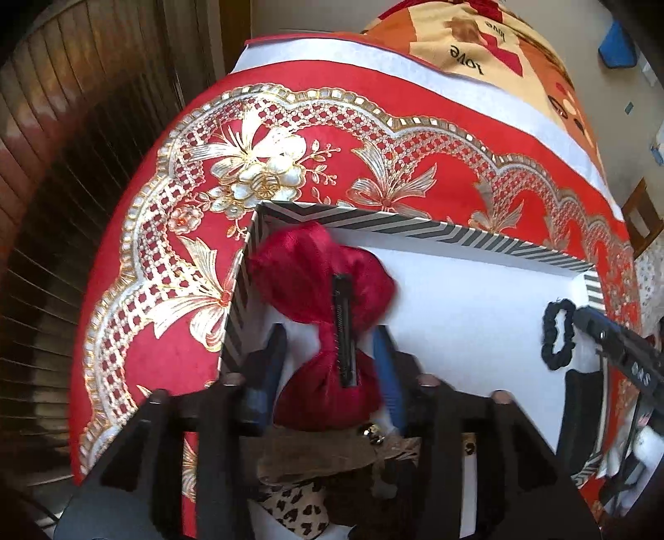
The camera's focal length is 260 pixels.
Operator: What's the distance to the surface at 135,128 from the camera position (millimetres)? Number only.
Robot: 245
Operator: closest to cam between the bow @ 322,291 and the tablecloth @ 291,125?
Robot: bow
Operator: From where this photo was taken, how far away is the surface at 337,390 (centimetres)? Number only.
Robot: 11.2
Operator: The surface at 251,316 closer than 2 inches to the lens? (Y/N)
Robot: N
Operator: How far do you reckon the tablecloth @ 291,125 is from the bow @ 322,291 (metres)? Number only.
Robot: 0.140
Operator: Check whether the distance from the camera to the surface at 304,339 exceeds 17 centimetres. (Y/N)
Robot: N
